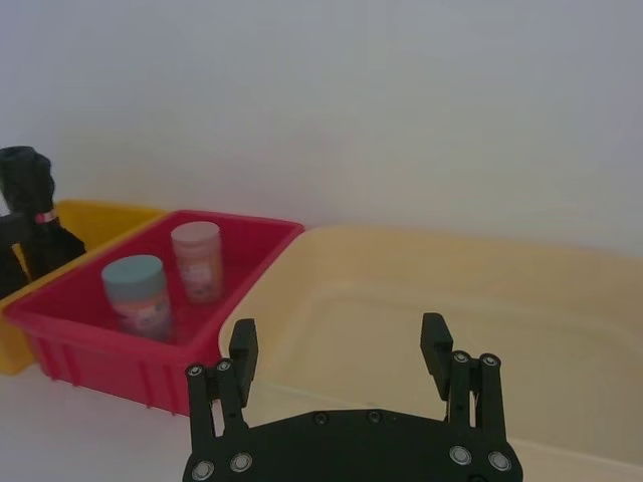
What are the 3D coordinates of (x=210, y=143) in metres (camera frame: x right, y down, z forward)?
(-0.136, -0.119, 0.477)

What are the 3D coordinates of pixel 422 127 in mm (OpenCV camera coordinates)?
(99, -113, 392)

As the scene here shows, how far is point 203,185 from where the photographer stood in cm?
50.4

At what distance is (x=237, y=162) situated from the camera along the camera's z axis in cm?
47.7

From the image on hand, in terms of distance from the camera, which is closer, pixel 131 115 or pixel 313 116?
pixel 313 116

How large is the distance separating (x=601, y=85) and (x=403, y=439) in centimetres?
36.4

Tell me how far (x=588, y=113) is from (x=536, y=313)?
190 mm

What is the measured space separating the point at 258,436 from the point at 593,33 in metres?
0.390

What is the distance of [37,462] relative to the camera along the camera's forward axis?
0.268 metres

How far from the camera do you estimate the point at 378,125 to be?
1.329 feet

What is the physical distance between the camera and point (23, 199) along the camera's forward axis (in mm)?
413

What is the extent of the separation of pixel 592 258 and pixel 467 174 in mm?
142

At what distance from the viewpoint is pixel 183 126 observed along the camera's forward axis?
18.82 inches

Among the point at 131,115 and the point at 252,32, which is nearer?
the point at 252,32

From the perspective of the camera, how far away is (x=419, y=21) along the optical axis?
0.354 meters

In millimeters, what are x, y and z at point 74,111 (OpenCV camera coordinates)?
(-327, -170, 515)

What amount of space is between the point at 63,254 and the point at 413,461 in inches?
19.29

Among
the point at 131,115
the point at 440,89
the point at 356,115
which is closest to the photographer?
the point at 440,89

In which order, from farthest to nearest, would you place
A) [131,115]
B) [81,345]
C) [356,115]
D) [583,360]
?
[131,115] → [356,115] → [583,360] → [81,345]

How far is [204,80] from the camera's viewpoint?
0.446m

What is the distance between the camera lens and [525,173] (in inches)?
14.93

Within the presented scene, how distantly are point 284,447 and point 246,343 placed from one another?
0.060 meters

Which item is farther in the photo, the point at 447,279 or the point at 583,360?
the point at 447,279
